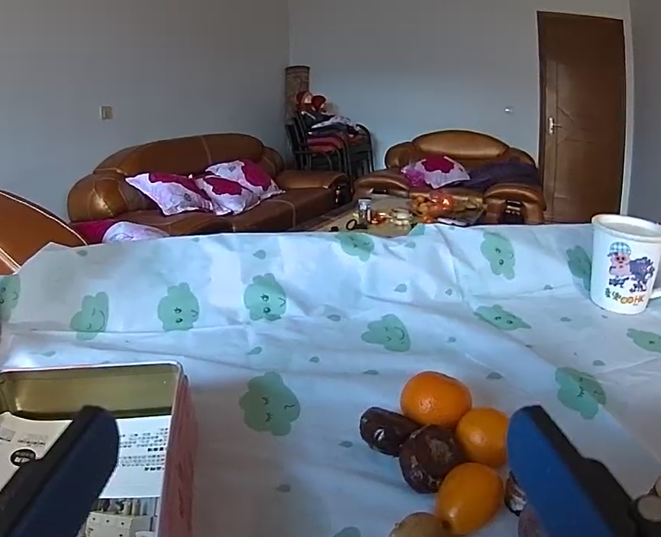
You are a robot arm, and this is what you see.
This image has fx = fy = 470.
How far away does the spot at column 279, row 150 sit from the point where this was shot in centimetres? Digits only.
Answer:
461.4
What's the distance from my viewpoint to the table seen at column 401, row 305 in centimetres? Digits only.
Answer:
47.6
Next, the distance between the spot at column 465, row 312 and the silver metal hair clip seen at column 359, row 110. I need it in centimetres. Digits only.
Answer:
no silver metal hair clip visible
